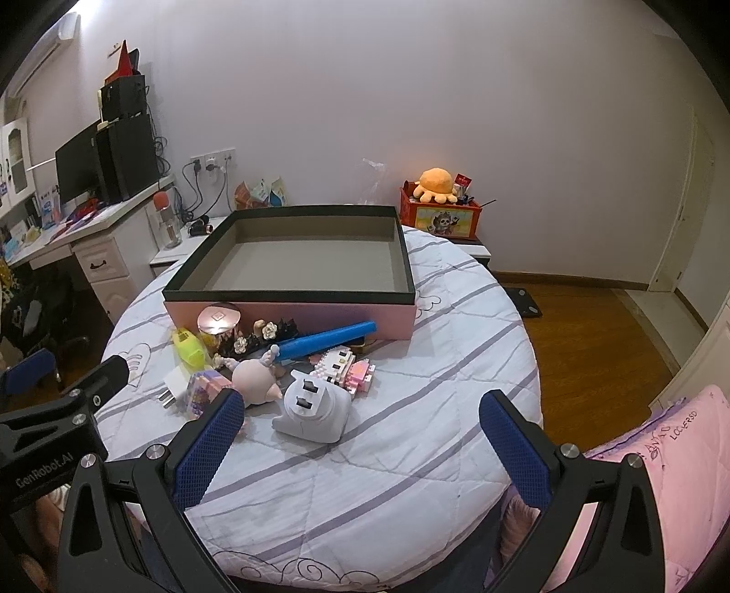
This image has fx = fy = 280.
Need the farther of the grey plug at (315, 408) and the small block cat at (342, 365) from the camera. -> The small block cat
What's the distance to the round doll at (256, 379) from the camera position? -> 225 millimeters
Measure the small block cat at (342, 365) to the orange plush at (436, 183), straight line. -> 1044 millimeters
